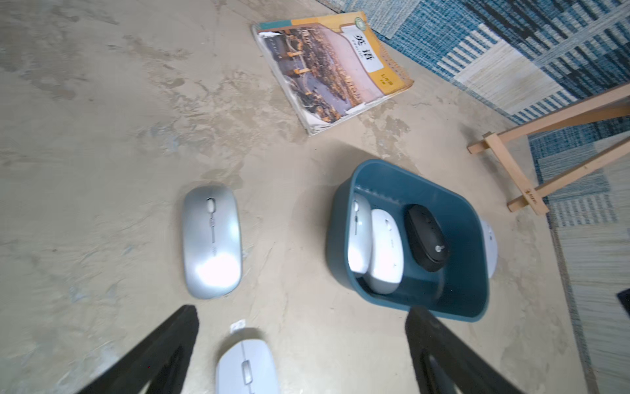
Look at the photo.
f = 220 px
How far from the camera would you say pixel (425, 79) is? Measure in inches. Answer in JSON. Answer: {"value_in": 19.7}
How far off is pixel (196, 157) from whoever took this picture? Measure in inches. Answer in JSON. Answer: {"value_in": 10.2}
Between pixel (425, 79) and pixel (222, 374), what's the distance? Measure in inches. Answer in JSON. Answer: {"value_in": 23.7}
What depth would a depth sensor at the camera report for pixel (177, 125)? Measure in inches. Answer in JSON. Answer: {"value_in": 10.3}
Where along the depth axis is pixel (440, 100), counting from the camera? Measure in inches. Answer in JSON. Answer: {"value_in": 19.8}
